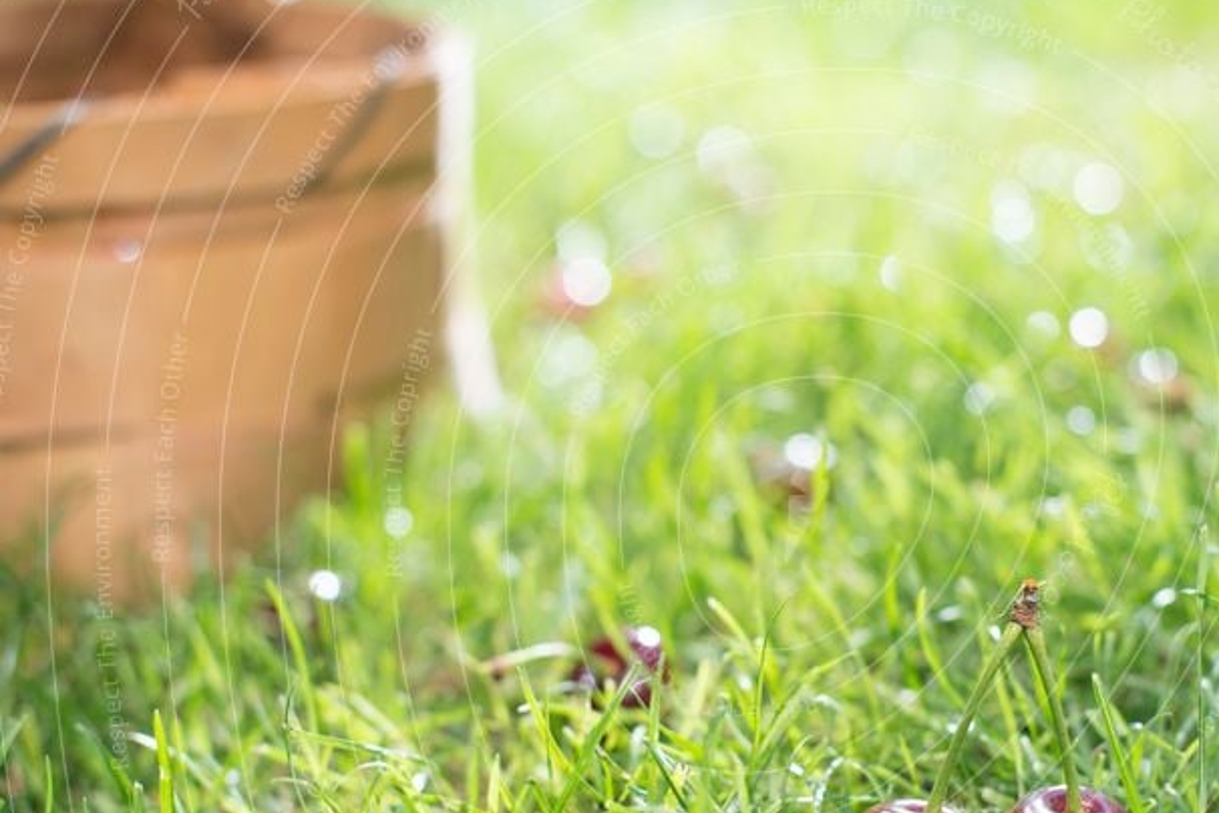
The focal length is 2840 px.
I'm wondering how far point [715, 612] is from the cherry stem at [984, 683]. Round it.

0.14 meters

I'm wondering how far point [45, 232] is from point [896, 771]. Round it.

0.22 meters

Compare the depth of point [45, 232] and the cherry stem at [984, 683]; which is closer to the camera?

the cherry stem at [984, 683]

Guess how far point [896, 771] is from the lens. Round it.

0.52 meters

